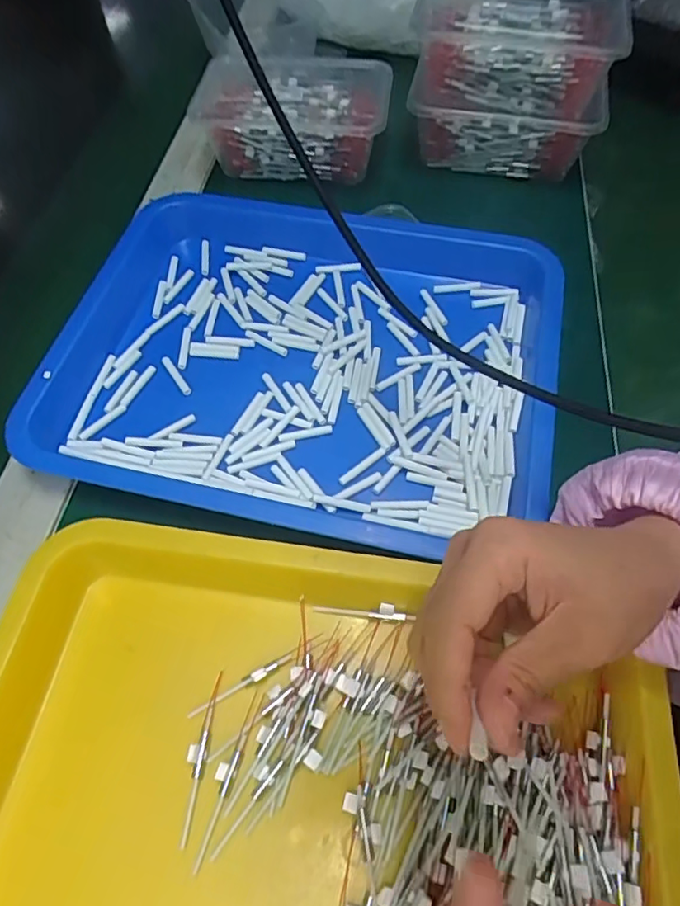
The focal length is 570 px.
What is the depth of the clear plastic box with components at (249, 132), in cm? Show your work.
Endpoints: (189, 113), (386, 123)
Actual size ≈ 18.3 cm
Size in the image = √((386 - 189)² + (123 - 113)²) = 197 px
Depth = focal length · actual size / size in the image = 570 · 18.3 / 197 = 52.9 cm
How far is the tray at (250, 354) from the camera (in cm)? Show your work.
Endpoints: (7, 417), (549, 495)
Actual size ≈ 38.0 cm
Size in the image = √((549 - 7)² + (495 - 417)²) = 548 px
Depth = focal length · actual size / size in the image = 570 · 38.0 / 548 = 39.5 cm
